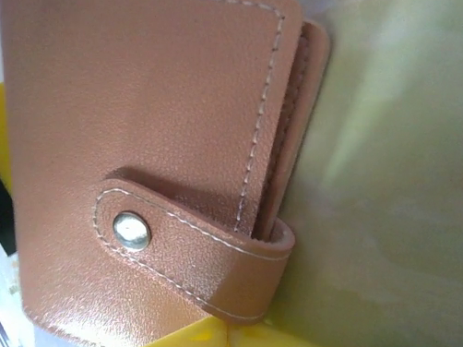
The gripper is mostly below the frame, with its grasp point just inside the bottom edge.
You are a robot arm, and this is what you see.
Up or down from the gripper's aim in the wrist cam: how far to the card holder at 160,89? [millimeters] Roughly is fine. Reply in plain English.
Move 60 millimeters up.
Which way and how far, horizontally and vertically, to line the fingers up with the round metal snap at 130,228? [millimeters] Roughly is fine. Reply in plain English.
You'd go 22 millimeters left and 30 millimeters up.
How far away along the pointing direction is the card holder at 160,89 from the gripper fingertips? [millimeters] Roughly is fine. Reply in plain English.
Roughly 7 millimeters.
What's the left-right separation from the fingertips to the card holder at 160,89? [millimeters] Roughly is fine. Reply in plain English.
Should be 14 millimeters left.
